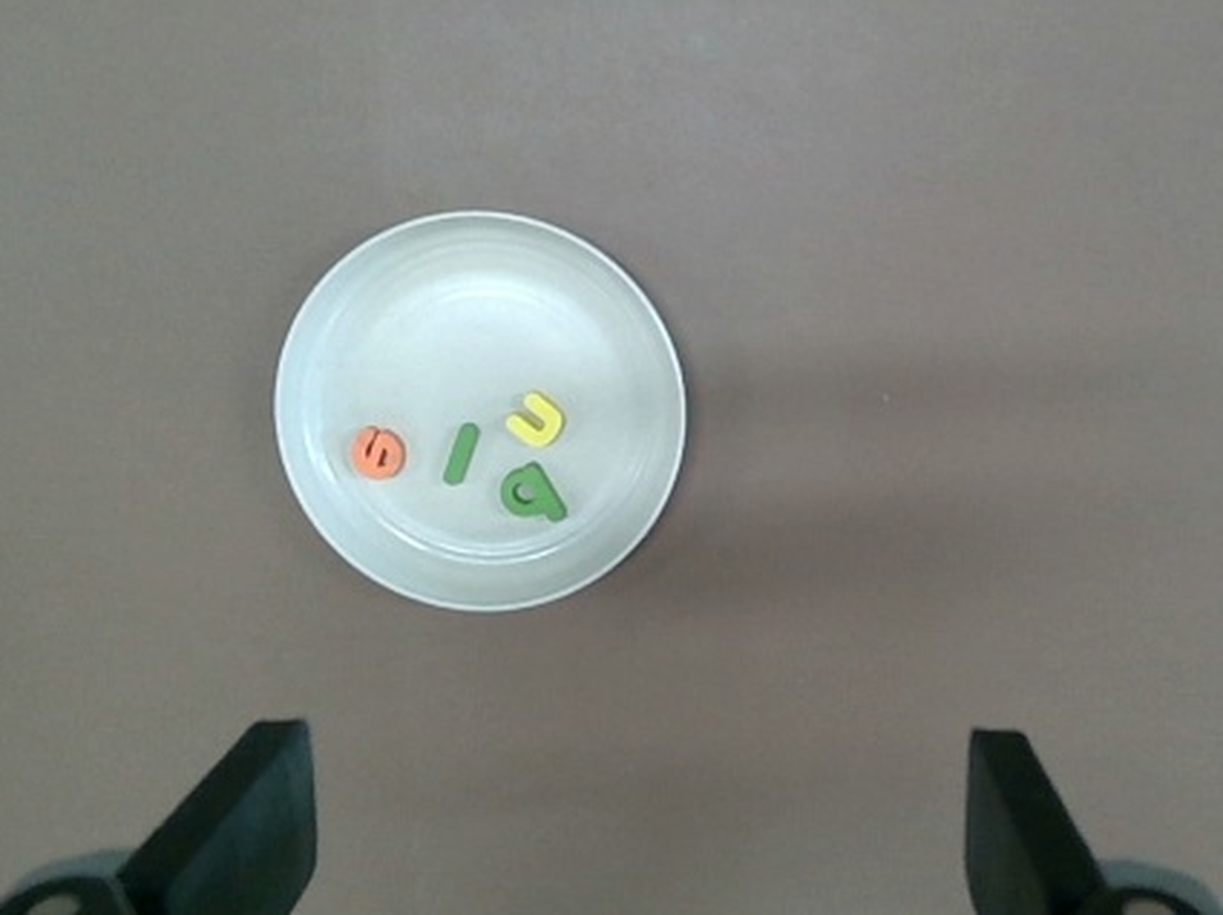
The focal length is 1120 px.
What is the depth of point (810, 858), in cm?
60.1
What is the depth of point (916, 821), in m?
0.599
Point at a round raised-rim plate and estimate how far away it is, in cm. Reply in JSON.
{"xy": [458, 315], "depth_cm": 55.4}
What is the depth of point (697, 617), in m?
0.582
